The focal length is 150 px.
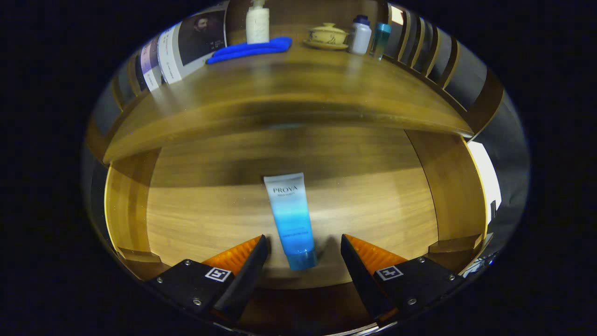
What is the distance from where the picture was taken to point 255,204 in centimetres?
17.3

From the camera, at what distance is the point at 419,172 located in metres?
0.199

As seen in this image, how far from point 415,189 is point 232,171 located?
26.8 centimetres

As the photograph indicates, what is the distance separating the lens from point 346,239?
131 mm

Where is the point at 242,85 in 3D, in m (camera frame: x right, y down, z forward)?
(-0.050, -0.086, 0.101)

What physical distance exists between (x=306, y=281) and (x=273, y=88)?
22.2cm

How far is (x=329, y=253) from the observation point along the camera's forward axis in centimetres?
15.1

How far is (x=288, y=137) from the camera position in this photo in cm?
22.0

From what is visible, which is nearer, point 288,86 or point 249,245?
point 288,86

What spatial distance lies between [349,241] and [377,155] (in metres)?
0.151

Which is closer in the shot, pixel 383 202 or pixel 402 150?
pixel 383 202

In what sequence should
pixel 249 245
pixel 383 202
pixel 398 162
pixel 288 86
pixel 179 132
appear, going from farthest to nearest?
pixel 398 162, pixel 383 202, pixel 249 245, pixel 288 86, pixel 179 132

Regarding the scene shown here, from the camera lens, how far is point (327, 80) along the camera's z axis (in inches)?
4.20

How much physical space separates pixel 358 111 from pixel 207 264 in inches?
6.40

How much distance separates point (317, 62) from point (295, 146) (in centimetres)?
13.6

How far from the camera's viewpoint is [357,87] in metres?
0.104

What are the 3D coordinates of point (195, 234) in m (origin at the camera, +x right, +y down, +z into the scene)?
(-0.140, 0.090, 0.148)

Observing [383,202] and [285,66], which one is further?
[383,202]

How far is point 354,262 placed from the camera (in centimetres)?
9.6

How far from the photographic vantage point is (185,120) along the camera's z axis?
0.081 meters

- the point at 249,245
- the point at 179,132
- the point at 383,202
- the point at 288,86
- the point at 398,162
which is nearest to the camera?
the point at 179,132

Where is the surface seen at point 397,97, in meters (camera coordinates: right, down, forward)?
(0.088, -0.081, 0.103)

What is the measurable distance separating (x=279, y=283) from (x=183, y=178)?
8.41 inches
